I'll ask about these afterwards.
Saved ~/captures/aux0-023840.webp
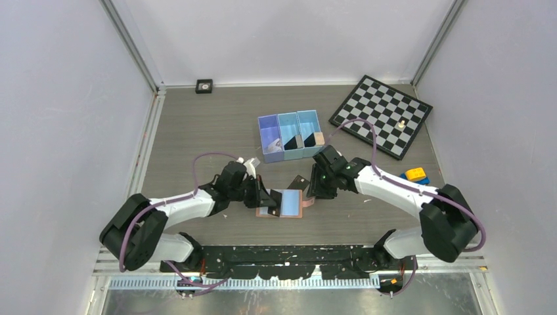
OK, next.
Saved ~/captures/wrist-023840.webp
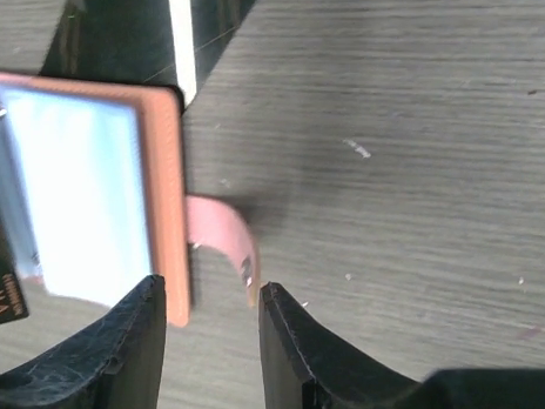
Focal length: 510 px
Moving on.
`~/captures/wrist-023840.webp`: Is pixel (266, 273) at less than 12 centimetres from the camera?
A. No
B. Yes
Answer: A
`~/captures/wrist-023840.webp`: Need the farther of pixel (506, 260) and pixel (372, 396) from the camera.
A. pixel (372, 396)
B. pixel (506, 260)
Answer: B
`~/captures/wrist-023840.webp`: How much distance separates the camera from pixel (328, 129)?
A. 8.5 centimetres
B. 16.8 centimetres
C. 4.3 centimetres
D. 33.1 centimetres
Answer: B
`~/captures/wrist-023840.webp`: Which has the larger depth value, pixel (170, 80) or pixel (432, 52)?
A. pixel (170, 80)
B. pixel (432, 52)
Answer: A
